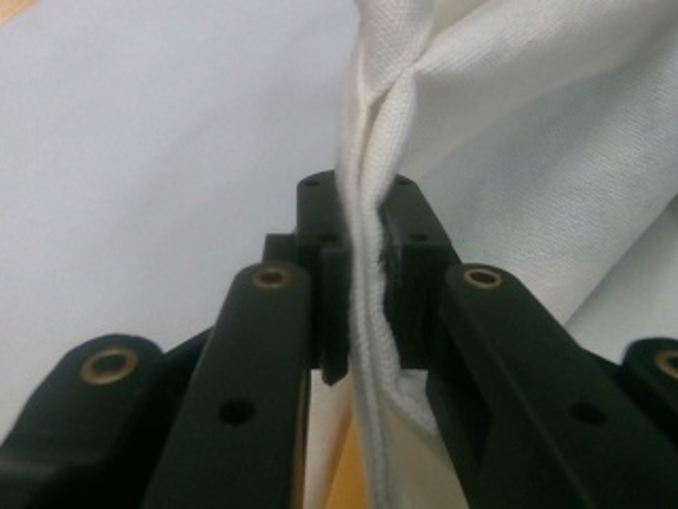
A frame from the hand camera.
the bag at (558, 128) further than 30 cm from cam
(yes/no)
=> No.
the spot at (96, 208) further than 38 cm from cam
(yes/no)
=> No.
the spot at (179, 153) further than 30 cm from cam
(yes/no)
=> No.
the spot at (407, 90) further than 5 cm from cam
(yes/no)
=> Yes.
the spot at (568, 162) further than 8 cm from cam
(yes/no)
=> Yes.
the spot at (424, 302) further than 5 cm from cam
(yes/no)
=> Yes.
